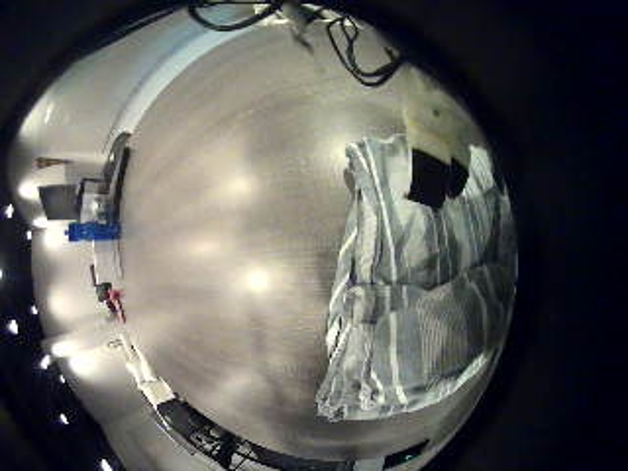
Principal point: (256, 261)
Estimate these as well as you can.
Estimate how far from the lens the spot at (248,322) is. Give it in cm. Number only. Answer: 15.8
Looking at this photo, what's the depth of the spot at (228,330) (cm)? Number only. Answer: 17.5
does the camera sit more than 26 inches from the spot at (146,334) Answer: No.
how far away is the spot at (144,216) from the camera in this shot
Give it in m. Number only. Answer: 0.285
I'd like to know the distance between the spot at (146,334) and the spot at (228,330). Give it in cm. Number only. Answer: 41.3
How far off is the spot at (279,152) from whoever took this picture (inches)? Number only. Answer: 4.7
